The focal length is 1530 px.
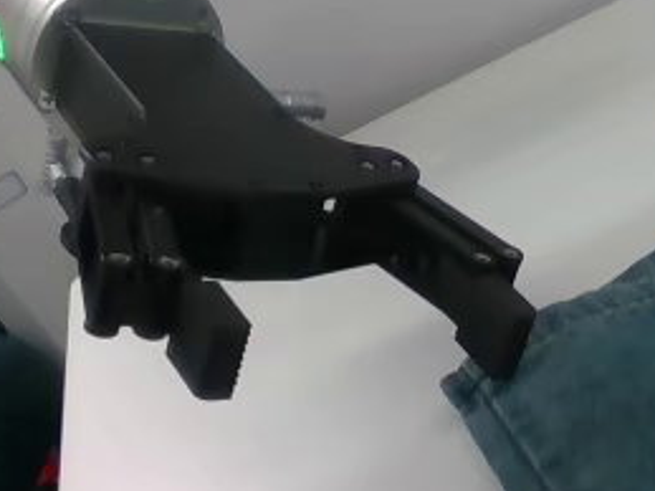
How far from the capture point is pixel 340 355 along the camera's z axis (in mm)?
600

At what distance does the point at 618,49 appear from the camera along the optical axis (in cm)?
76.6

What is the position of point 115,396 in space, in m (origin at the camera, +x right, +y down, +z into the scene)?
(-0.089, 0.064, 0.674)

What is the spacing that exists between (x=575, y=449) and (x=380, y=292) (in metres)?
0.19

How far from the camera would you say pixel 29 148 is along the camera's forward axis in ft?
2.83

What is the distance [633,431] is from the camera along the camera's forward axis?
453 mm

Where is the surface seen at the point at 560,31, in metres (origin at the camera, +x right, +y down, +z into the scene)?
(0.129, -0.120, 0.844)

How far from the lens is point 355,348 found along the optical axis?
60.0cm

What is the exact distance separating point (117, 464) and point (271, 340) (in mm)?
80

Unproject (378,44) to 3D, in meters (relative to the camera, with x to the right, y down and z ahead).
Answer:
(0.027, -0.111, 0.844)

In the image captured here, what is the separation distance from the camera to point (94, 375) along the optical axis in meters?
0.70

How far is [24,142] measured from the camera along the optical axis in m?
0.86

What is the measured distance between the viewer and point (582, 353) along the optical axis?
0.51 m

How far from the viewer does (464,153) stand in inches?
29.03

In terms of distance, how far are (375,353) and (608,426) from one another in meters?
0.14
